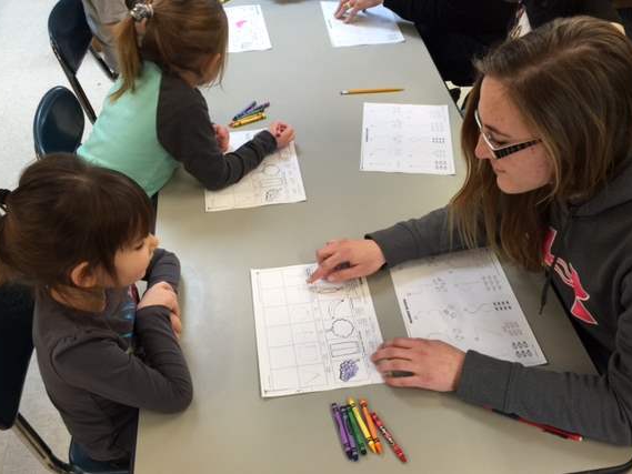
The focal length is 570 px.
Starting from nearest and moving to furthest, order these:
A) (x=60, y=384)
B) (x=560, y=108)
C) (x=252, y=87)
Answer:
(x=560, y=108) → (x=60, y=384) → (x=252, y=87)

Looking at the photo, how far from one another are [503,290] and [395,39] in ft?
3.48

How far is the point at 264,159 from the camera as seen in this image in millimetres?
1450

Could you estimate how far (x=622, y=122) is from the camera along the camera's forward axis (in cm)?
85

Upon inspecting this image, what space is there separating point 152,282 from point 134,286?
159mm

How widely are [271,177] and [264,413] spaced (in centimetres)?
64

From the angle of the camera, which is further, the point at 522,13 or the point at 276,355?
the point at 522,13

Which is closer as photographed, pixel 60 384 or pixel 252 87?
pixel 60 384

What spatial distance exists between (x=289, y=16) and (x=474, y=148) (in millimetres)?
1121

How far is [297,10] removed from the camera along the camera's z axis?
6.58 ft

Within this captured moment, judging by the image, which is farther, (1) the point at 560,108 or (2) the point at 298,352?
(2) the point at 298,352

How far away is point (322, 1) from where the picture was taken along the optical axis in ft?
6.75

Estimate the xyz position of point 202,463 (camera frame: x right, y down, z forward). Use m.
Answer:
(-0.18, 0.35, 0.88)

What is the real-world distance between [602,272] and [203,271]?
0.75 metres

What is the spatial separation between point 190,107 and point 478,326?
798mm

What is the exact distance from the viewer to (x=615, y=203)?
2.93 feet

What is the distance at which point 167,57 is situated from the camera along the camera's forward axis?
131 centimetres

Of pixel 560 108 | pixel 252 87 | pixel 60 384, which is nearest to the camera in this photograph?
pixel 560 108

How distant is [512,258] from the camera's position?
1153 mm

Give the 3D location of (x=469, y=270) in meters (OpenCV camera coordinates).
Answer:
(0.32, 0.07, 1.17)

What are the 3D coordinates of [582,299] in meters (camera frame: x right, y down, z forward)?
(0.49, 0.11, 1.03)

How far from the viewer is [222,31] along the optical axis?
133 cm

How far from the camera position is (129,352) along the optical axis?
98 centimetres
